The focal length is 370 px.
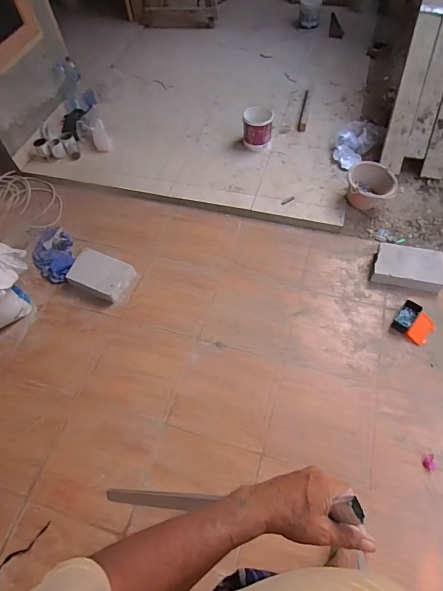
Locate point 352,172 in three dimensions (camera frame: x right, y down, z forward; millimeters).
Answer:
(691, -650, 1933)

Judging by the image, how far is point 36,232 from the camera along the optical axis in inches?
81.13

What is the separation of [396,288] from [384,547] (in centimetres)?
103.5

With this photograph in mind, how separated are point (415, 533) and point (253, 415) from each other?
0.654 metres

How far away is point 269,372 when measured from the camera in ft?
5.107

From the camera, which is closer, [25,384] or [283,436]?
[283,436]

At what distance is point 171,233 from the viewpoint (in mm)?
1987

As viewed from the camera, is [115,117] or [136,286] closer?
[136,286]

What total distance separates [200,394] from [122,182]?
1.398 metres

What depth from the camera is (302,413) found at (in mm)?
1457

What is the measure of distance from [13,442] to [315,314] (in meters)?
1.377

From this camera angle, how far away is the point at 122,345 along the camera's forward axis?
164.9 cm

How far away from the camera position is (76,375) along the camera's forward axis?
1.599 meters

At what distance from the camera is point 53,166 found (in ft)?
7.632

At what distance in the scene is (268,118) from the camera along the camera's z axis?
2.122m

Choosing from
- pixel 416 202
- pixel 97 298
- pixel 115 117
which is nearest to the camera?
pixel 97 298

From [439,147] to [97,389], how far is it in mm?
2130

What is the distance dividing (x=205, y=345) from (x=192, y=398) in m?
0.244

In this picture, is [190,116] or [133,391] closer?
[133,391]

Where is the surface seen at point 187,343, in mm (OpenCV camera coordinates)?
(-153, 214, 1637)

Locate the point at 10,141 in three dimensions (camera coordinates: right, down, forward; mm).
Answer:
(-1261, -918, 2183)

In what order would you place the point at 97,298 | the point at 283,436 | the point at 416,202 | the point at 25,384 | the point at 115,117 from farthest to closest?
the point at 115,117, the point at 416,202, the point at 97,298, the point at 25,384, the point at 283,436

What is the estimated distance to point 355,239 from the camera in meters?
1.913
